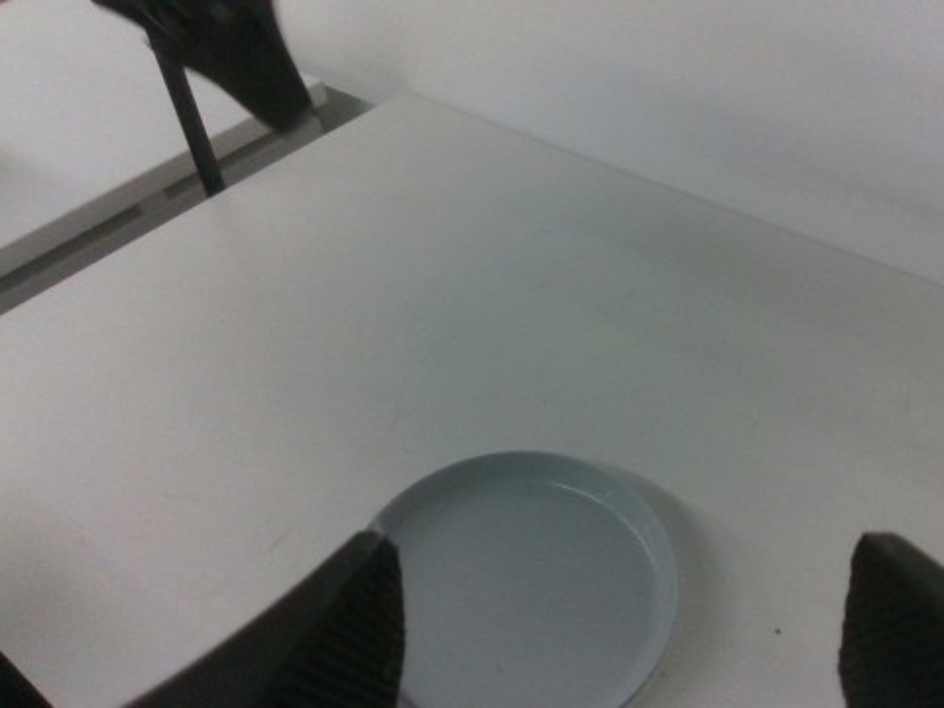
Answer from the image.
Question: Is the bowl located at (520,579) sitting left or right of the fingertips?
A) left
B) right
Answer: A)

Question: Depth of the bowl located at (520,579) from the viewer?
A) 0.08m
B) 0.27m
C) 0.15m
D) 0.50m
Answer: D)

